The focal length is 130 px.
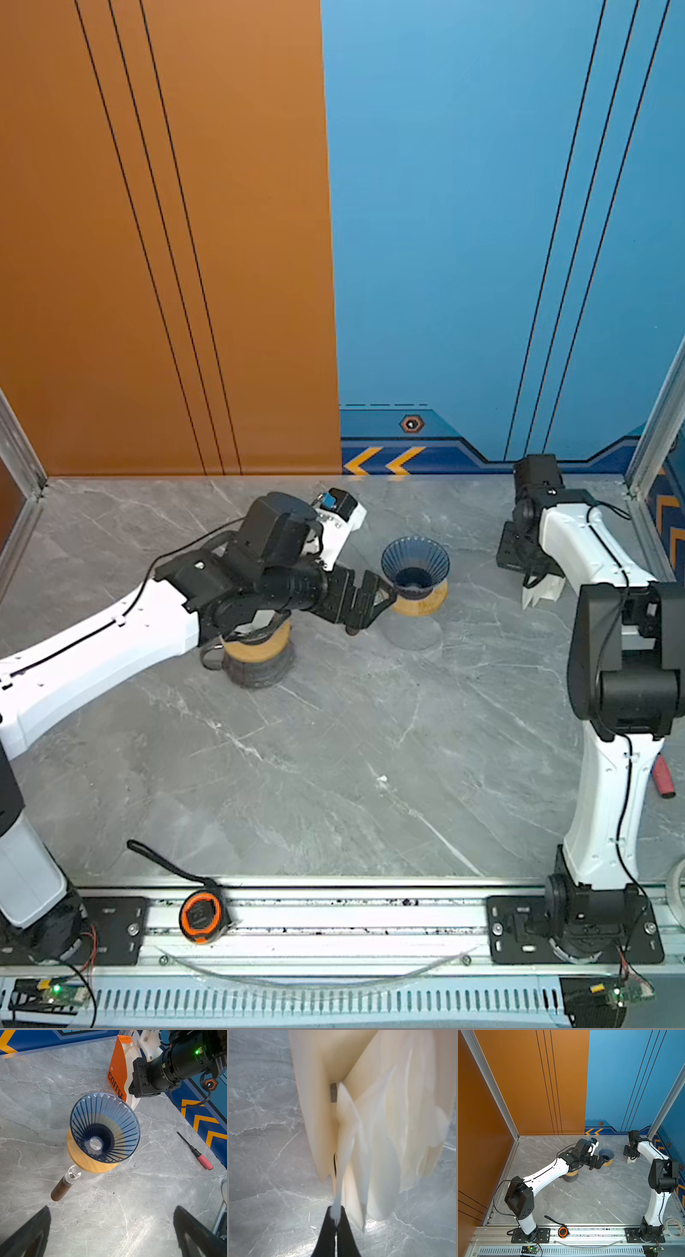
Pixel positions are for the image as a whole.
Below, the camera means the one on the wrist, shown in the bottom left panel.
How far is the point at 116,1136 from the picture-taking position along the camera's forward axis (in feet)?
0.70

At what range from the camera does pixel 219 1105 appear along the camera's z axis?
18.57 inches

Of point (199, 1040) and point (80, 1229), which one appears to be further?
point (80, 1229)

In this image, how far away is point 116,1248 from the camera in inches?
10.95

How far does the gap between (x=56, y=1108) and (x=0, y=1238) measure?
27.0cm

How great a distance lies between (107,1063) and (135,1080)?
26.7cm

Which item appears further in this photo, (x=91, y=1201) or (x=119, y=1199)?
(x=119, y=1199)

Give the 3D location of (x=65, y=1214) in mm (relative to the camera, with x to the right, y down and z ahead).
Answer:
(-100, 137, 267)

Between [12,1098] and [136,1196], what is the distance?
1.262ft

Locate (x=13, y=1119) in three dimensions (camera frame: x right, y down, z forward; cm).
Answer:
(-23.1, -5.3, 29.3)

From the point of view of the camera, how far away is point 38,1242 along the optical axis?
0.264ft

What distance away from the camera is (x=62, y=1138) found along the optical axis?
0.32 meters

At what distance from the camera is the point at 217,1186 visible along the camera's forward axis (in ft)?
1.46

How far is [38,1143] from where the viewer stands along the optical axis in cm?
29.5

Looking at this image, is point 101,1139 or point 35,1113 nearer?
point 101,1139

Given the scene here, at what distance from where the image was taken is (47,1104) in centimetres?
33.4

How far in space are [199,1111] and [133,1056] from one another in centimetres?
37.3

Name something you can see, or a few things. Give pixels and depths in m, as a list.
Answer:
- ribbed blue dripper (105,1128): 0.219 m
